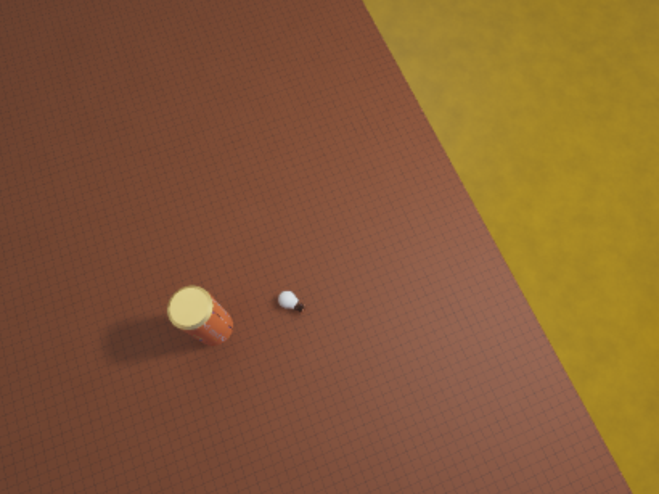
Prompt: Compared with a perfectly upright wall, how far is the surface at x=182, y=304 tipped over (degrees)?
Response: 89 degrees.

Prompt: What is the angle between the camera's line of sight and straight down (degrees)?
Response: 20 degrees.

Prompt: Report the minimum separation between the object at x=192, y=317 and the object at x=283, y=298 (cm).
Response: 7.1 centimeters.

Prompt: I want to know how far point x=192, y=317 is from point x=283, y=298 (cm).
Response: 15.3 centimeters.

